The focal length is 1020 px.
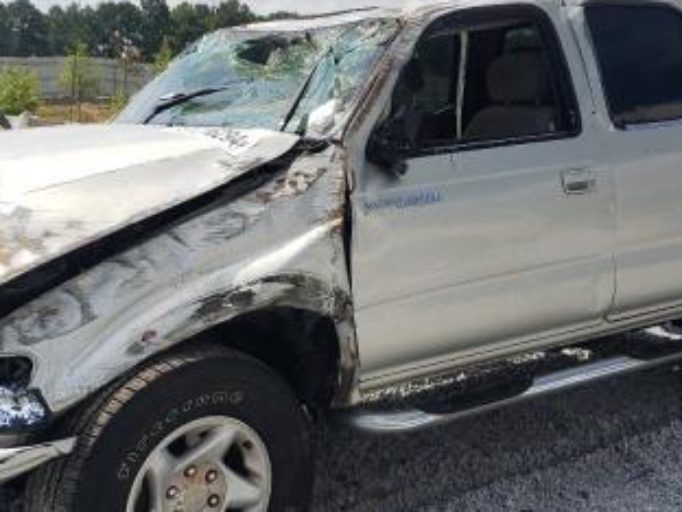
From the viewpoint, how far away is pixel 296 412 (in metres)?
3.21

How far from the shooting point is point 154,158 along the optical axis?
3.34 m

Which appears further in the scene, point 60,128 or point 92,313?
point 60,128

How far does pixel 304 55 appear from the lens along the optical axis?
394cm

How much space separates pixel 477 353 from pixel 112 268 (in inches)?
58.6

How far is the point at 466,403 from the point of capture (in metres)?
3.73

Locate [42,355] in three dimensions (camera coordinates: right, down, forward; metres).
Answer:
(-0.81, 0.27, 2.79)

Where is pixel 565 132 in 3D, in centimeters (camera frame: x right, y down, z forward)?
(88, -48, 400)

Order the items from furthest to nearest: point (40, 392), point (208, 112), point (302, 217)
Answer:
point (208, 112) > point (302, 217) > point (40, 392)

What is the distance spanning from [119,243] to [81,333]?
0.33 meters

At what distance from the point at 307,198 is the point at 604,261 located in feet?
4.66

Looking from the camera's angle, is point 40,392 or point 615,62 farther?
point 615,62

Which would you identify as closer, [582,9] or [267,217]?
[267,217]

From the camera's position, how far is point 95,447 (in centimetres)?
281

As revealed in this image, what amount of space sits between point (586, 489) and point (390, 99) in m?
1.85

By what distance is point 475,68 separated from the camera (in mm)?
4394

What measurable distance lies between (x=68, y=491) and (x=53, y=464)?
9 cm

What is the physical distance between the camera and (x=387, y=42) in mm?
3693

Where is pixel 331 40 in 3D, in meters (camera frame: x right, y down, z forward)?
(-0.04, -0.82, 3.91)

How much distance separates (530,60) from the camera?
4.18 m

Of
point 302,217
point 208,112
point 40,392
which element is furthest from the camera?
point 208,112

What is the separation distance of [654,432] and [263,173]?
2.58 metres

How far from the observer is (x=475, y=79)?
437 cm
